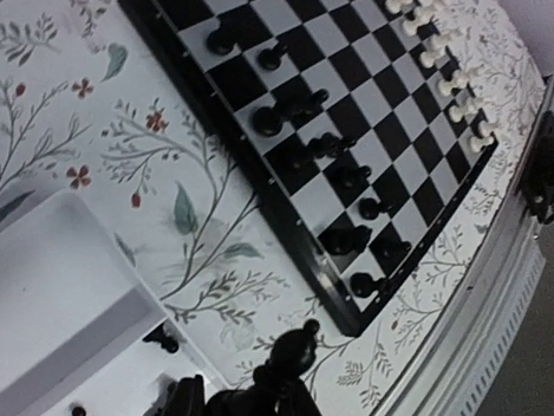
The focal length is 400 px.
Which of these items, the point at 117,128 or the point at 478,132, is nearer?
the point at 117,128

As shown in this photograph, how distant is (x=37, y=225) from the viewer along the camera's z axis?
190 mm

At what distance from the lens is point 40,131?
0.198 meters

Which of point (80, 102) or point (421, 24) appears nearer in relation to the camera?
point (80, 102)

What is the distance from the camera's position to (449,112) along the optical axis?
1.157ft

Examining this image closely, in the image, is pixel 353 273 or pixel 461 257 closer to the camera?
pixel 353 273

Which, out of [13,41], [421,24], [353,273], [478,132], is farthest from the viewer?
[478,132]

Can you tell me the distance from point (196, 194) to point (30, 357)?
0.449 feet

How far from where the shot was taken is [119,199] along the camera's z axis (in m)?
0.217

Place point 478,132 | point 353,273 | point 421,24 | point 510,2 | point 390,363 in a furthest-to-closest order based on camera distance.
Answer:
point 510,2
point 478,132
point 421,24
point 390,363
point 353,273

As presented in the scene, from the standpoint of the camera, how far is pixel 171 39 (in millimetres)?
227

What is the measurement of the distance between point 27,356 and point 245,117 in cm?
18.9

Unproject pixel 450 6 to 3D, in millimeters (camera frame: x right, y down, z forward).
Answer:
(221, -246, 428)

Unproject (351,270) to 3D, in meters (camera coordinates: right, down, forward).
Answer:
(0.051, 0.042, 0.270)

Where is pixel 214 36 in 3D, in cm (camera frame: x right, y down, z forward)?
(-3.8, -10.8, 23.5)

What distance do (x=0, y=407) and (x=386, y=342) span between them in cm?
27.1

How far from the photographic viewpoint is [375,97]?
30.4 cm

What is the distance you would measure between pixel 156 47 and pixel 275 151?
100 millimetres

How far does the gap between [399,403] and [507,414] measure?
20.6 cm

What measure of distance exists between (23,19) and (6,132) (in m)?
0.076

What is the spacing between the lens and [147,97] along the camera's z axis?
0.760 feet

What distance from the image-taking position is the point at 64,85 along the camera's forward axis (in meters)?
0.206

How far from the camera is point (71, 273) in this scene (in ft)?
0.643
